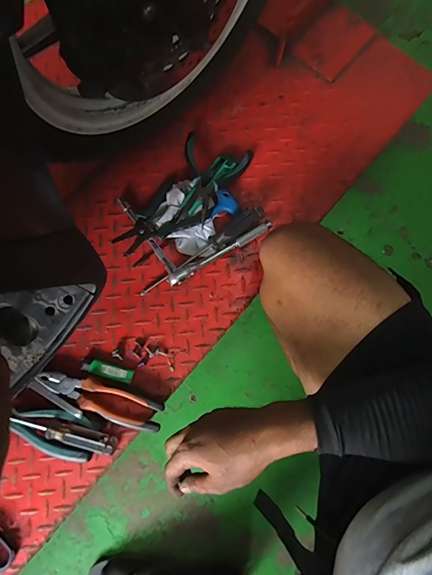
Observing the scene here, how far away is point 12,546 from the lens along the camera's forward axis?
1.693 feet

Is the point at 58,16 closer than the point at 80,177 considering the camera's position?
Yes

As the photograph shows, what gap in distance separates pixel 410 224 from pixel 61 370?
74.4 centimetres

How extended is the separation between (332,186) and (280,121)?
15.3 cm

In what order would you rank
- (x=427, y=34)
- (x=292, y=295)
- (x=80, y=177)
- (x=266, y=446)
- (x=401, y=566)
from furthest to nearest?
1. (x=427, y=34)
2. (x=80, y=177)
3. (x=292, y=295)
4. (x=266, y=446)
5. (x=401, y=566)

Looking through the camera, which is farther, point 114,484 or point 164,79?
point 114,484

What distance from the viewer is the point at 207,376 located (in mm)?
715

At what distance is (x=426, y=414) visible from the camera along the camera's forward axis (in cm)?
33.7

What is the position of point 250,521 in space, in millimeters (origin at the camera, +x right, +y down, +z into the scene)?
(64, 431, 665)

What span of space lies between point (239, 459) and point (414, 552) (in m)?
0.158

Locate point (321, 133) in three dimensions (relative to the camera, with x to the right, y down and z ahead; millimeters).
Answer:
(190, -280, 656)

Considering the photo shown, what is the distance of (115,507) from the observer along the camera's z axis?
0.664m

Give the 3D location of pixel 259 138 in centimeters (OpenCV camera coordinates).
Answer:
(7.9, -27.1, 65.5)

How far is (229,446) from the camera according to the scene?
1.208 ft

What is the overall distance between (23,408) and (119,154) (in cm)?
44.7

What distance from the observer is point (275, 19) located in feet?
2.258

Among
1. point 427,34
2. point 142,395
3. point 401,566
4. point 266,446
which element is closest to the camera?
point 401,566

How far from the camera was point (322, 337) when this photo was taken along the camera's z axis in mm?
444

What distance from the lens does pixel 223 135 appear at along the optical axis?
642mm

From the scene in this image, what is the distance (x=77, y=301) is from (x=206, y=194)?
12.99 inches

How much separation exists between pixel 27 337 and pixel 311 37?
0.704 metres

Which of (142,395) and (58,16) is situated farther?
(142,395)

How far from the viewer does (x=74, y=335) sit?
0.579 m
